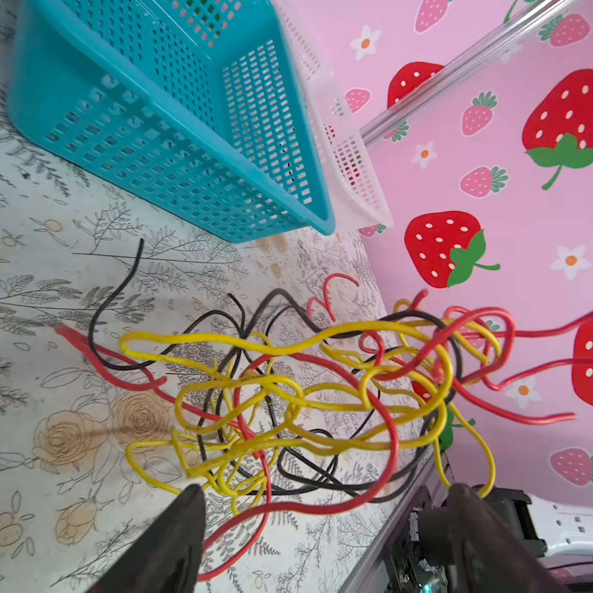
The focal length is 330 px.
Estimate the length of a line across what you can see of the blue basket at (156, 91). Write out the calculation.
Real size ≈ 26.6 cm
Opposite edges: (11, 121), (308, 121)
Size in the image = 308 - 11 = 297 px
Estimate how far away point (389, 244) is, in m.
0.836
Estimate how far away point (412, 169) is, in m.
0.818
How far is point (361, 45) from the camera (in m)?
0.659
